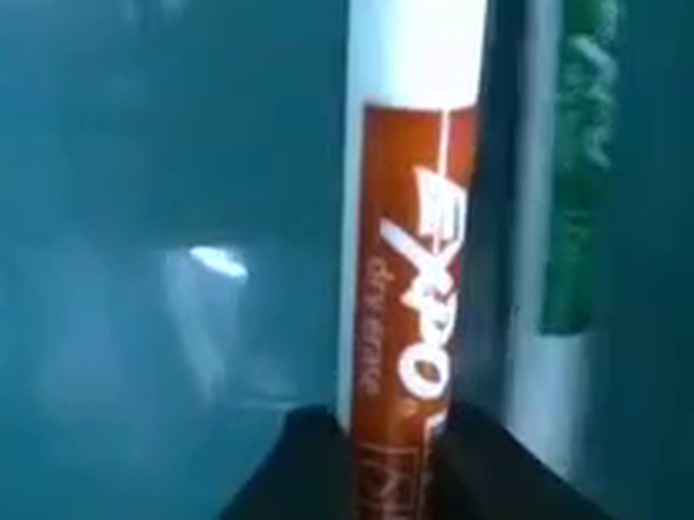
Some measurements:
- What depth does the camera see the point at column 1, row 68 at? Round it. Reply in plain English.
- Looking through the camera, the point at column 1, row 68 is about 0.13m away.
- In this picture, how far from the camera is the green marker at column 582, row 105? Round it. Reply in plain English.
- Measured from the camera, the green marker at column 582, row 105 is 0.13m away.
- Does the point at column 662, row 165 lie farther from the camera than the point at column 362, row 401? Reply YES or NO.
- YES
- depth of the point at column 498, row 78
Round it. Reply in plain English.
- From where the picture was taken, the point at column 498, row 78 is about 0.13m away.
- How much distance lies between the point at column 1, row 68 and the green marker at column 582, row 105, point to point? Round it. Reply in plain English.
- The vector from the point at column 1, row 68 to the green marker at column 582, row 105 has a length of 0.07m.
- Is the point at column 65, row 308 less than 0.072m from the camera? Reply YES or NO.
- NO
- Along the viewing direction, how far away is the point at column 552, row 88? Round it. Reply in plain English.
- From the lens, the point at column 552, row 88 is about 0.13m away.
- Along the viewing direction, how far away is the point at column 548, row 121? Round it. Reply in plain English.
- From the lens, the point at column 548, row 121 is about 0.13m away.
